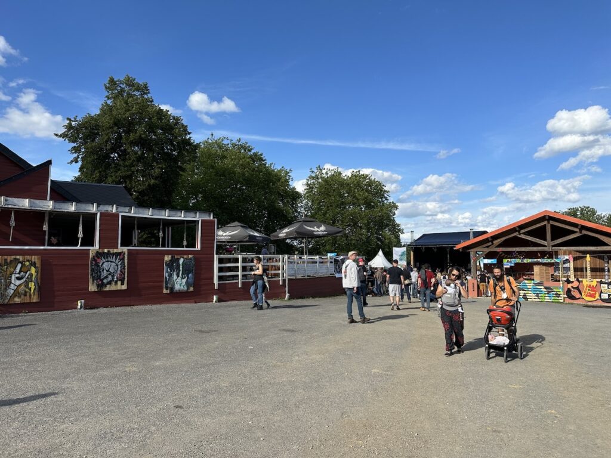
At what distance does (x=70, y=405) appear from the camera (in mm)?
4781

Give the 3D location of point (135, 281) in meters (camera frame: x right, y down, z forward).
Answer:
(-5.93, 1.82, 14.77)

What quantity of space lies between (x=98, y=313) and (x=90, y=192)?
10.3 meters

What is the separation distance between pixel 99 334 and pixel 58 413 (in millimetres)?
4970

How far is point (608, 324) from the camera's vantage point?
12.0 m

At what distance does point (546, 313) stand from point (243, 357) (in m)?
11.9

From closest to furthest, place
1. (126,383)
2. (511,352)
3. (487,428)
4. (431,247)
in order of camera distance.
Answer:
(487,428) < (126,383) < (511,352) < (431,247)

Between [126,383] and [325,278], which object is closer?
[126,383]

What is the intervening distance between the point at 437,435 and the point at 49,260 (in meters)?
12.9

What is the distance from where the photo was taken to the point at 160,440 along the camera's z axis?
12.9 feet

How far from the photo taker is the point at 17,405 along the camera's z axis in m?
4.75

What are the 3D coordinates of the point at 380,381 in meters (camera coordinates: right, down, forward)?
(1.05, 2.13, 5.92)

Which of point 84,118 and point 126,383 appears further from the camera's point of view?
point 84,118

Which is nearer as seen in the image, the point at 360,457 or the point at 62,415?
the point at 360,457

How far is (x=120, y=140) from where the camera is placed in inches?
1207

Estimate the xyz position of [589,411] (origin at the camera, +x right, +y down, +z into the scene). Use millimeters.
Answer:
(3229, 2082, 4824)

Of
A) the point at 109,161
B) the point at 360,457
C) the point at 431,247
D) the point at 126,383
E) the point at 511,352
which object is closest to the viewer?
the point at 360,457

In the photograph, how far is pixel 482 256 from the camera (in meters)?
23.8

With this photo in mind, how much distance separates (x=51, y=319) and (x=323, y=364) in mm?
8326

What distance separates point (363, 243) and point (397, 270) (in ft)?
110

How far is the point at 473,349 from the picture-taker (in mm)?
8172

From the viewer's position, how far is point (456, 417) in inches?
181

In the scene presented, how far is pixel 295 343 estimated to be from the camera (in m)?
8.46
